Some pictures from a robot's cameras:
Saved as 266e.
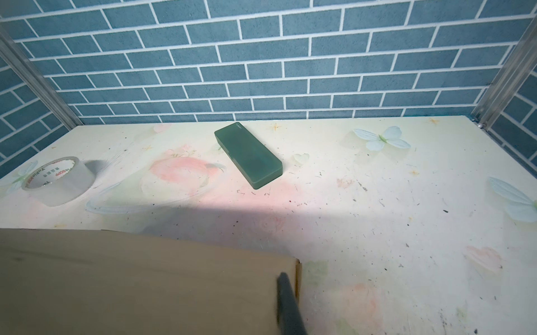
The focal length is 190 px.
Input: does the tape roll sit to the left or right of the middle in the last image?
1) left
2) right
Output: 1
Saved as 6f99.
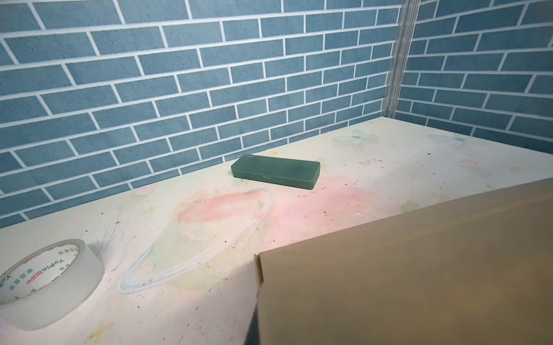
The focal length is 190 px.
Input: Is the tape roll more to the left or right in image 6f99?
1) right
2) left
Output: 2
